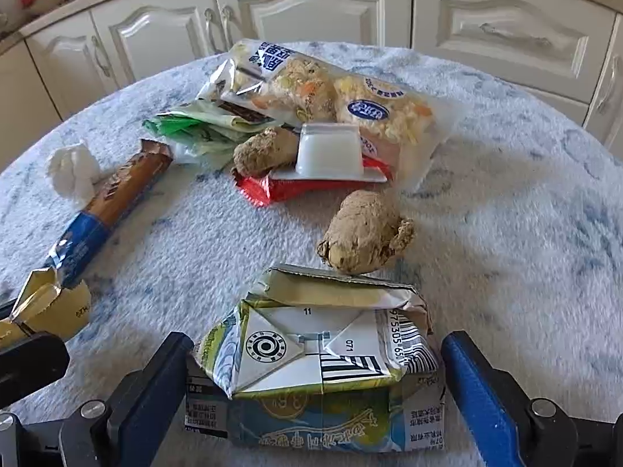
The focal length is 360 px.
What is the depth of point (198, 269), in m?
0.150
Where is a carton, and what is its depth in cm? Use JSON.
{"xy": [318, 368], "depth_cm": 9.0}
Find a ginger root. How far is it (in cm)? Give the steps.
Location: (363, 233)
Edge pixels: (339, 209), (389, 260)
Size in the image = √((389 − 339)² + (260 − 209)²) = 71 px
Physical size ≈ 2.5 cm
Distance from the camera = focal length × physical size ÷ size in the image = 360 × 2.5 ÷ 71 = 12.7 cm
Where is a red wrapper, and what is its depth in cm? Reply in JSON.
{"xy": [289, 187], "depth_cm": 15.8}
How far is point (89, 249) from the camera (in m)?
0.154
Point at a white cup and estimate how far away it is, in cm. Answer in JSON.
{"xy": [329, 150], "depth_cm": 14.8}
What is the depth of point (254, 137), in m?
0.158
